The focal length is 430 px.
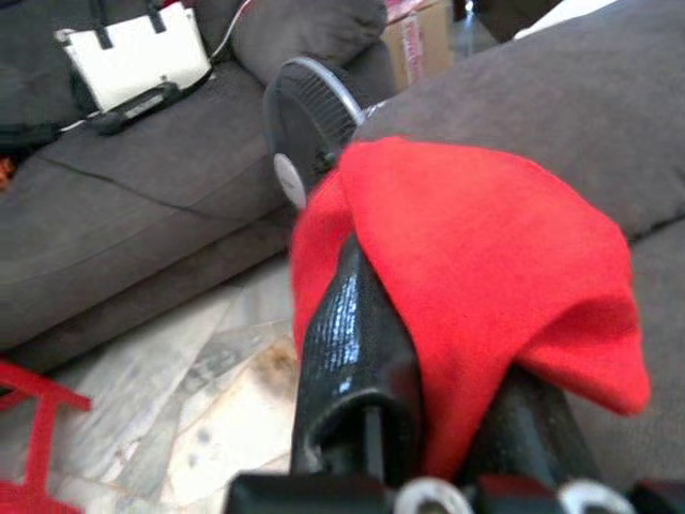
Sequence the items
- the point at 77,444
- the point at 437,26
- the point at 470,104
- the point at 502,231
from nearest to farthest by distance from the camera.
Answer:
the point at 502,231
the point at 470,104
the point at 77,444
the point at 437,26

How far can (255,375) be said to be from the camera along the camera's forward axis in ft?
3.188

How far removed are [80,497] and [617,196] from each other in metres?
1.082

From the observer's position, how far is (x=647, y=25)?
0.461 meters

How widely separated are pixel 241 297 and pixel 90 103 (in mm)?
648

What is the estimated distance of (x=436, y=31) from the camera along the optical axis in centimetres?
113.5

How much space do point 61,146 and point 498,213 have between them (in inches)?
46.96

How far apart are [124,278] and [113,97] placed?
436mm

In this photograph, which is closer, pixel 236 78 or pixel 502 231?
pixel 502 231

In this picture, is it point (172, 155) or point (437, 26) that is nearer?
point (172, 155)

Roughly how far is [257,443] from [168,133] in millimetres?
666

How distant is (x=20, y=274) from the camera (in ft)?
2.826

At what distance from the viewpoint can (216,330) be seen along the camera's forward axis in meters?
1.091

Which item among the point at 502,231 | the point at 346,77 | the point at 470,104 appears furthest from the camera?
the point at 346,77

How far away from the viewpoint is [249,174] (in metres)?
0.904

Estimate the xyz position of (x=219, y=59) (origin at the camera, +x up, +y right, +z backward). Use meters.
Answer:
(0.533, -0.333, -1.194)

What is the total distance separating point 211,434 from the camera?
90.1 centimetres

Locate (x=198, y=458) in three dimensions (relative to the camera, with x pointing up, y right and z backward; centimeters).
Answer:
(-41.8, -28.7, -87.3)

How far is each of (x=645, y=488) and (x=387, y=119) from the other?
44.6 cm

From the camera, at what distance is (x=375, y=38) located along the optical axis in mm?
857

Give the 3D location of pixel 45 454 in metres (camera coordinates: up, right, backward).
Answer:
(-0.404, -0.588, -0.863)

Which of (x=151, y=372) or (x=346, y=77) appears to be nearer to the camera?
(x=346, y=77)

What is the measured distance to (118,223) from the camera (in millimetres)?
876
